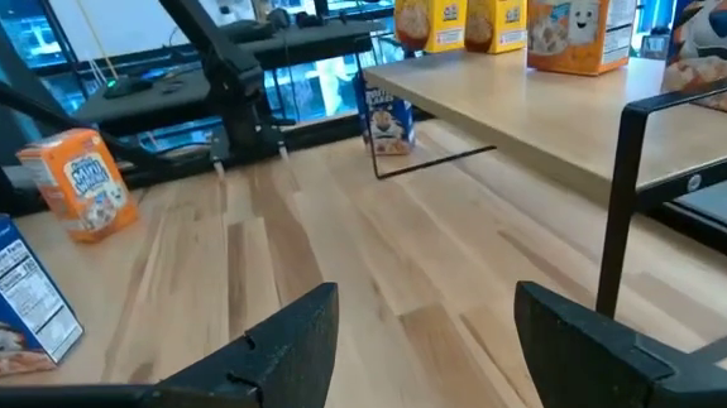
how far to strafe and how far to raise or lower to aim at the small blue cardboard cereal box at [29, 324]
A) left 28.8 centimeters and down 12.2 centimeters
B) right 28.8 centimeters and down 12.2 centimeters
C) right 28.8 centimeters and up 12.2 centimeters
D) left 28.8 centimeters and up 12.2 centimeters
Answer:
A) left 28.8 centimeters and down 12.2 centimeters
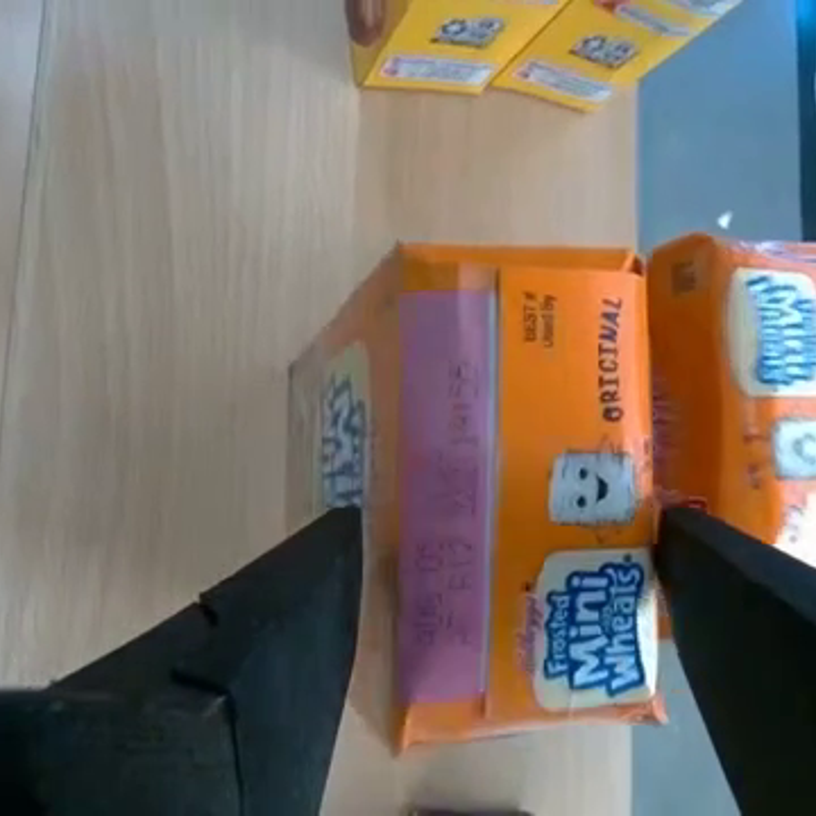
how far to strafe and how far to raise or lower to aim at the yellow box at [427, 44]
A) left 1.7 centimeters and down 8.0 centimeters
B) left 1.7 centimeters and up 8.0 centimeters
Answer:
B) left 1.7 centimeters and up 8.0 centimeters
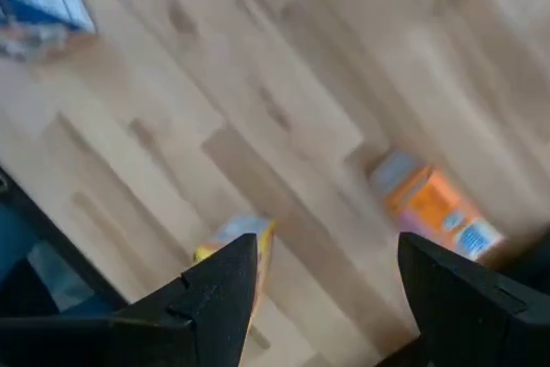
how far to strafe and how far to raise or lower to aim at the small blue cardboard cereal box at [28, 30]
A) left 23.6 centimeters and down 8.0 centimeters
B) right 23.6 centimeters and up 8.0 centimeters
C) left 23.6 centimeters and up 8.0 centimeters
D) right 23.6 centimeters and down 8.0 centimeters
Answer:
C) left 23.6 centimeters and up 8.0 centimeters
